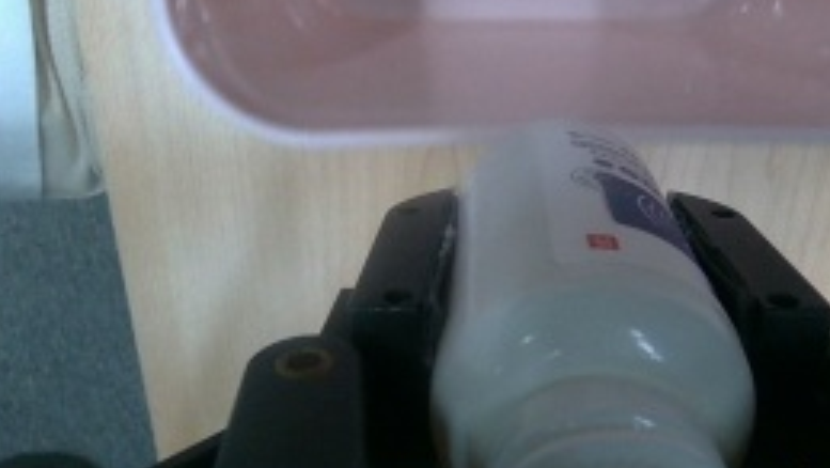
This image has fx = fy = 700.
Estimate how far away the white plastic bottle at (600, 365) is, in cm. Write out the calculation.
True size ≈ 3.1 cm
Edges: (437, 365), (745, 365)
Apparent size = 745 − 437 = 308 px
Distance from the camera = focal length × true size ÷ apparent size = 700 × 3.1 ÷ 308 = 7.0 cm
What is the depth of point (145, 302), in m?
0.282
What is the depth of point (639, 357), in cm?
6.7
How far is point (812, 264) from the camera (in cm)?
29.2
